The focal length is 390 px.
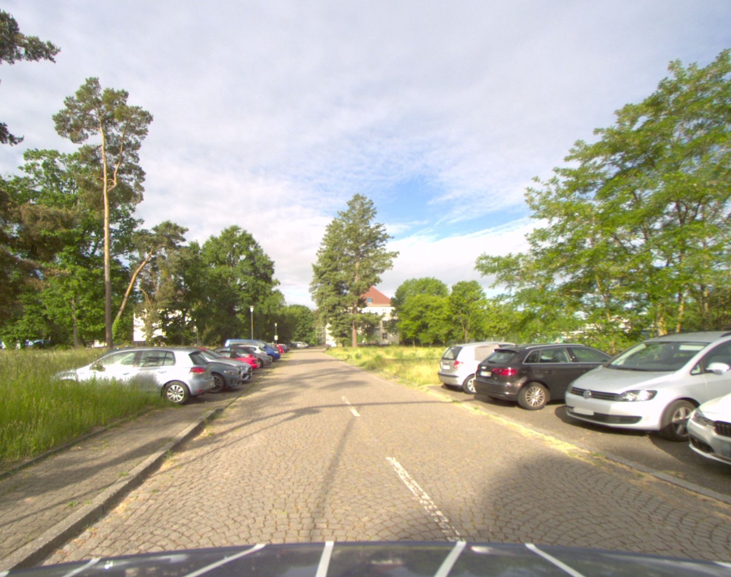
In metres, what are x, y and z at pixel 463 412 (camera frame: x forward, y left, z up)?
(9.65, -2.42, -3.11)

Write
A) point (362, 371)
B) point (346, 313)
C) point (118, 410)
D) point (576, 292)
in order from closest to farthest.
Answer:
point (118, 410), point (576, 292), point (362, 371), point (346, 313)

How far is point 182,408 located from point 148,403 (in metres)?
1.28

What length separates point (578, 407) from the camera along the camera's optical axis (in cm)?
673

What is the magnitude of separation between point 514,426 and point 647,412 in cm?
254

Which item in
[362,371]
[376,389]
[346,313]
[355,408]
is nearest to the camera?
[355,408]

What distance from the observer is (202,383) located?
9488 millimetres

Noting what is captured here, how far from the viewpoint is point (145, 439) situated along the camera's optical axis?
5.96m

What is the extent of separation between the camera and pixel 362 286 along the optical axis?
70.7 metres

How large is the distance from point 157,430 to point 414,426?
4909 millimetres

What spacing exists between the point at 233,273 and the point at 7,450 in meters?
76.7

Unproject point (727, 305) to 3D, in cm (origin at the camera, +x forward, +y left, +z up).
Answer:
(1457, -1224, -71)

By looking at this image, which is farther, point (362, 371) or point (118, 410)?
point (362, 371)

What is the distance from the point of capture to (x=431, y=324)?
74.9 meters

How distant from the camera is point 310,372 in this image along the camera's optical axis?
807 inches

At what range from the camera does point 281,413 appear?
28.9 ft

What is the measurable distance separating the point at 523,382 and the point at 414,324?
72.9 metres

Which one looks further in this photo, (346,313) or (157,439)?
(346,313)

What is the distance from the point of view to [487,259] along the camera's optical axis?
16201 millimetres

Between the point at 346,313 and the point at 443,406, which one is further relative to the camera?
the point at 346,313

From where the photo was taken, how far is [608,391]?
6.57m

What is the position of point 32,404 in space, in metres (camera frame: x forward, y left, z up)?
(5.24, 5.02, -1.71)

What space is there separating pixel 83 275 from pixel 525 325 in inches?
2155
